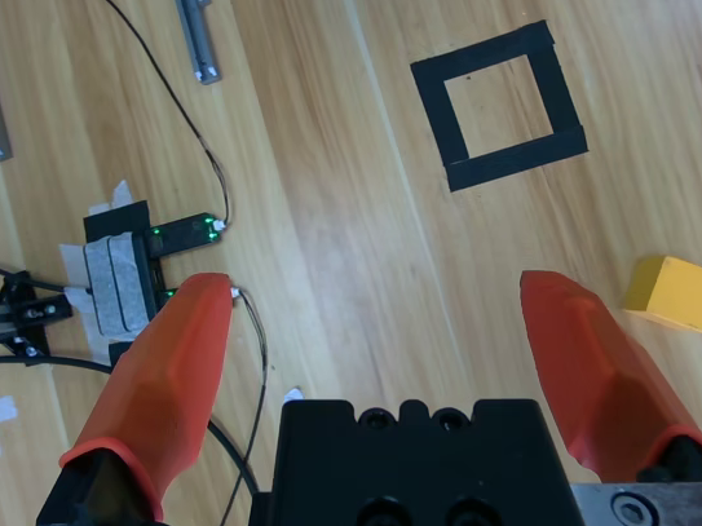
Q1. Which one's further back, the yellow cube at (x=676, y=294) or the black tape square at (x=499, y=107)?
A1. My answer is the black tape square.

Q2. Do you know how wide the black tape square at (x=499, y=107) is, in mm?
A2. Approximately 100 mm.

